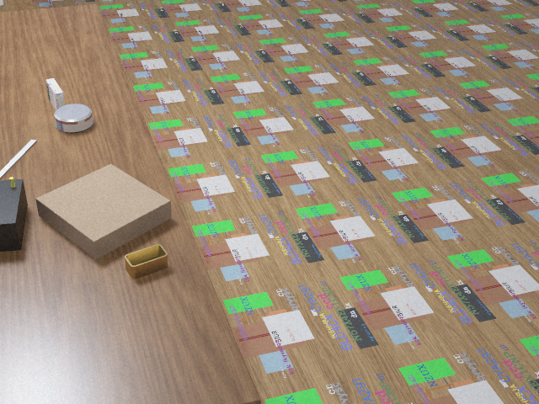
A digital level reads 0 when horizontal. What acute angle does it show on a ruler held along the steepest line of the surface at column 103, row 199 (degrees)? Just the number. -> 0
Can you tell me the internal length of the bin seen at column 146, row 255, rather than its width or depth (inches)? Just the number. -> 2.5
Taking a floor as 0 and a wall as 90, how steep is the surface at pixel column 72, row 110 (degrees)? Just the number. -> 0
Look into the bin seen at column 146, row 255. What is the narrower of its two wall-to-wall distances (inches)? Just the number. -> 1.2
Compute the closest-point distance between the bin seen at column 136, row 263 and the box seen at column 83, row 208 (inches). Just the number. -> 2.0
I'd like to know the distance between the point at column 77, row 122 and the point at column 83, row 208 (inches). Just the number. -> 13.9
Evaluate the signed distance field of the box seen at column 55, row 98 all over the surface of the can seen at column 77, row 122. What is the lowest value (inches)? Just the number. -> 0.9
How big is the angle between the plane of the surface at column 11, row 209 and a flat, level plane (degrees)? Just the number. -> 0
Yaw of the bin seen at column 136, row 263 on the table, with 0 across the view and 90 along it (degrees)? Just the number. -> 33
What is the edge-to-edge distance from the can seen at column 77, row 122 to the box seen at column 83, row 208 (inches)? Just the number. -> 8.6
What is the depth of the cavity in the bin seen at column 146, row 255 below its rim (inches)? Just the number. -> 1.0
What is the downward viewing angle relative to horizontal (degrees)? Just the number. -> 35
